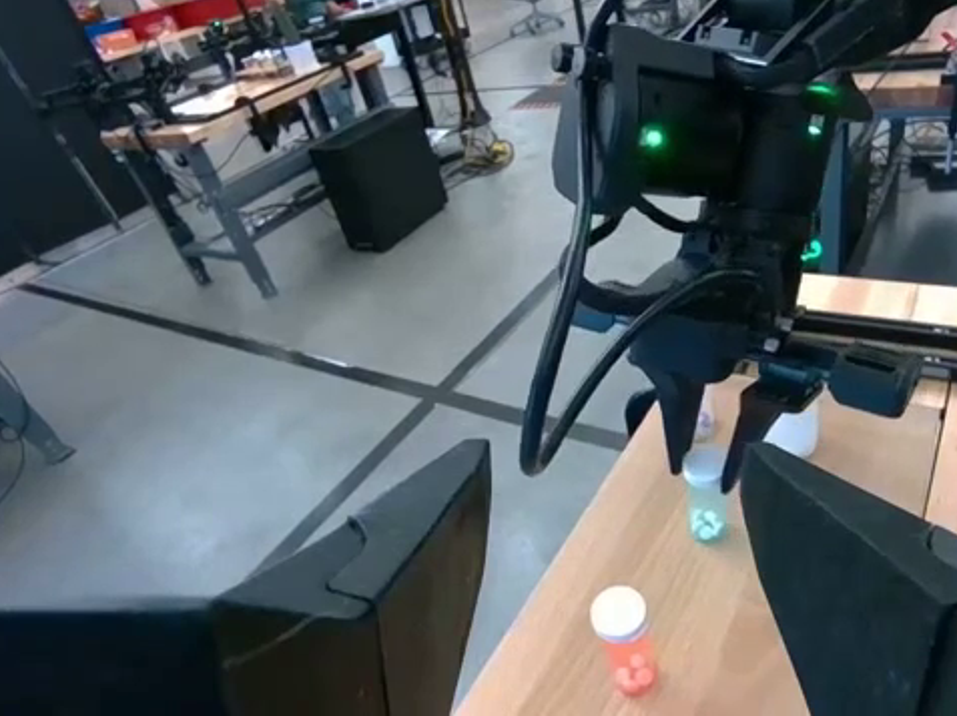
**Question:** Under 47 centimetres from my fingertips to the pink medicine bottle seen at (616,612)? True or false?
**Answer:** True.

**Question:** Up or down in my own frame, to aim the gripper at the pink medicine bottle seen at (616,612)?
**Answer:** Down.

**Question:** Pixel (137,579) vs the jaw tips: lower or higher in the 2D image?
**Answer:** Lower.

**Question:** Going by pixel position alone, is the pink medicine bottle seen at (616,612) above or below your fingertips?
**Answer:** Below.

